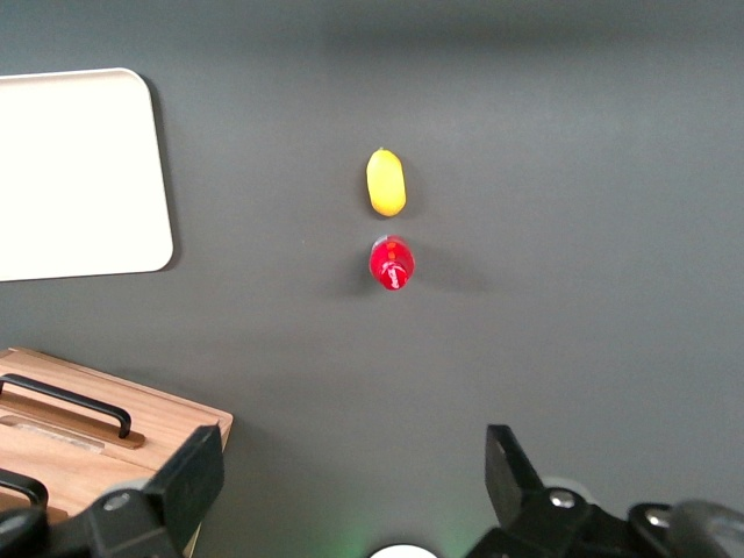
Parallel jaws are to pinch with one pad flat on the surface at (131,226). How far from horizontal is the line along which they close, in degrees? 89°
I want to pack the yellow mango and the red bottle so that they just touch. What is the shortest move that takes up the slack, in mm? 29 mm
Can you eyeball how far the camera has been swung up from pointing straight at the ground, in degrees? 10°
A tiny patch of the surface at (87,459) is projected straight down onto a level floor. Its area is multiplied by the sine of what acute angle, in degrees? 5°
